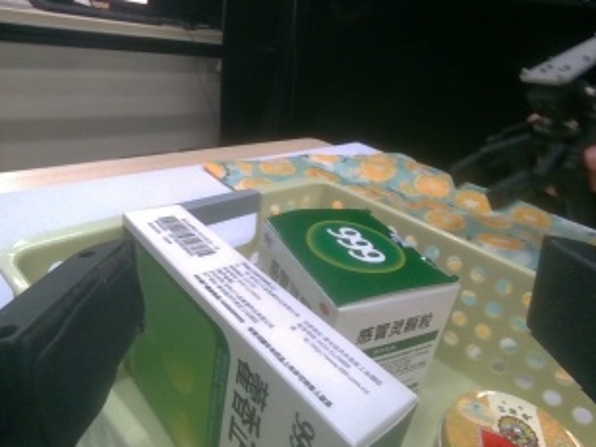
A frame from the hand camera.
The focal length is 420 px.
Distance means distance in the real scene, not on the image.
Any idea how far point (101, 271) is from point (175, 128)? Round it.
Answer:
Approximately 181 cm.
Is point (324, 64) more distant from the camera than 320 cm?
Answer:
no
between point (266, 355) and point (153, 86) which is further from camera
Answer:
That would be point (153, 86).
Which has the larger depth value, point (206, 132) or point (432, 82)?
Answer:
Point (206, 132) is deeper.
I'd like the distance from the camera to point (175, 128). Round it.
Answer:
Its depth is about 177 cm.
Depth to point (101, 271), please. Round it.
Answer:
Close to 8 cm.
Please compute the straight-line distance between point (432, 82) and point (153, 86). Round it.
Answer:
Looks like 107 cm.
